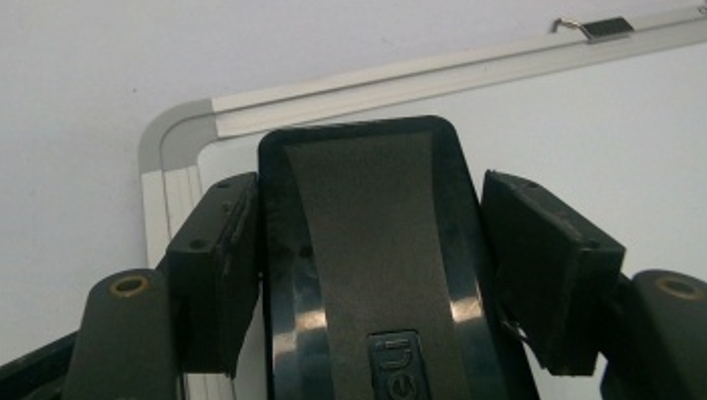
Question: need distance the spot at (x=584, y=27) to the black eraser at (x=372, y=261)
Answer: Estimated: 14 centimetres.

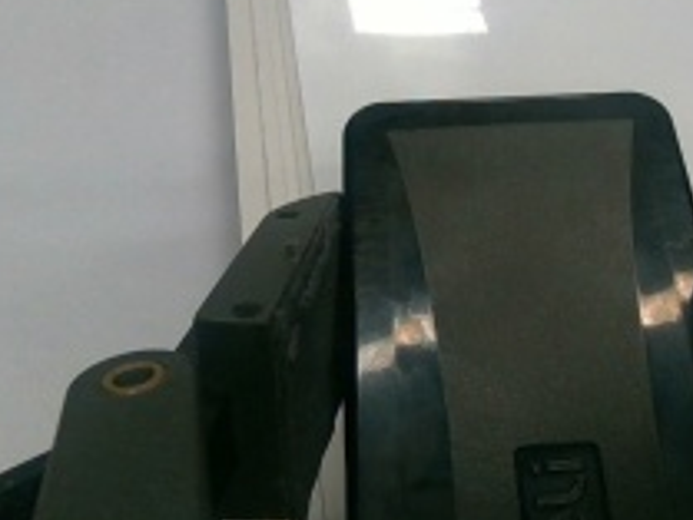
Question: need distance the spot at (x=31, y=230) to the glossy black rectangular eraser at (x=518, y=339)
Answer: Estimated: 13 centimetres.

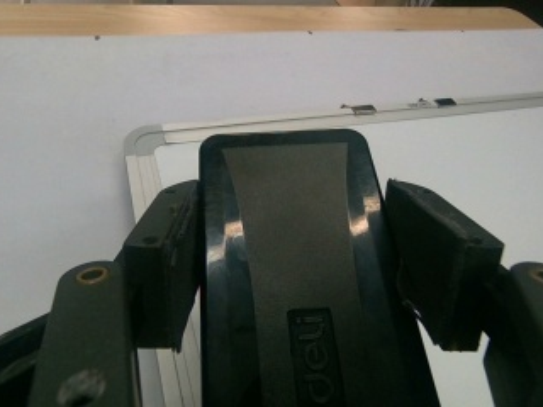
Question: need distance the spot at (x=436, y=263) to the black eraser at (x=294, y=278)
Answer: Estimated: 3 centimetres.

